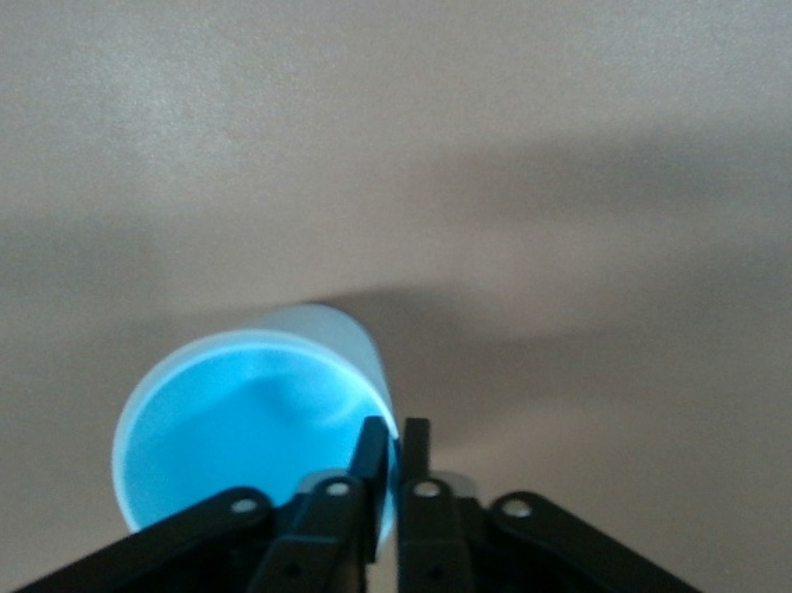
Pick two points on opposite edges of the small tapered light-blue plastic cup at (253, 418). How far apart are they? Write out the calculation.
Real span ≈ 7.8 cm
Edge pixels: (121, 414), (396, 424)
Span in the image = √((396 − 121)² + (424 − 414)²) = 275 px
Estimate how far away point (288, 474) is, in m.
0.20
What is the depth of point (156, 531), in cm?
10.4
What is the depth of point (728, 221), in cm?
21.5
